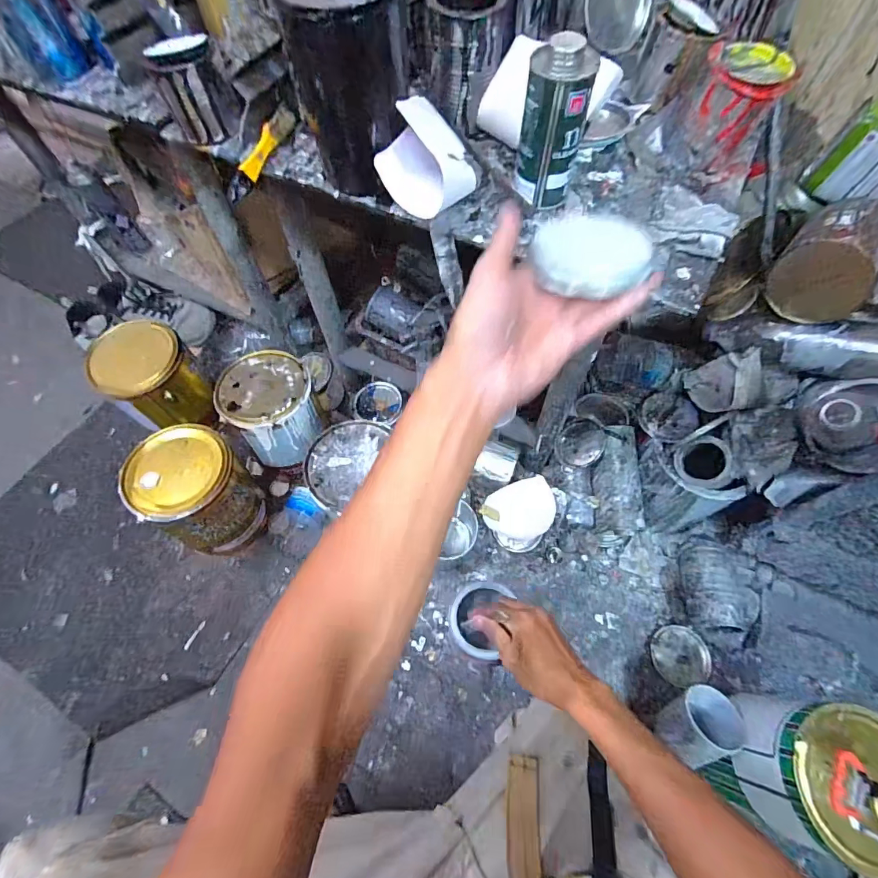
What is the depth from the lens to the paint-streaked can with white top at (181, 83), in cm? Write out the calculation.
Edges: (173, 37), (208, 146)
Actual size across the view ≈ 12.1 cm
Size in pixels = sqrt((208 - 173)^2 + (146 - 37)^2) = 114 px
Focal length ≈ 440 px
Distance from the camera = focal length * actual size / size in pixels = 440 * 12.1 / 114 = 46.7 cm
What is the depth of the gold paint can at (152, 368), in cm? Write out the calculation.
Edges: (87, 377), (204, 377)
Actual size across the view ≈ 22.9 cm
Size in pixels = 204 - 87 = 117 px
Distance from the camera = focal length * actual size / size in pixels = 440 * 22.9 / 117 = 86.1 cm
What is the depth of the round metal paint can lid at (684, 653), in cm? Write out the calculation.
Edges: (649, 656), (712, 656)
Actual size across the view ≈ 10.5 cm
Size in pixels = 712 - 649 = 63 px
Distance from the camera = focal length * actual size / size in pixels = 440 * 10.5 / 63 = 73.3 cm
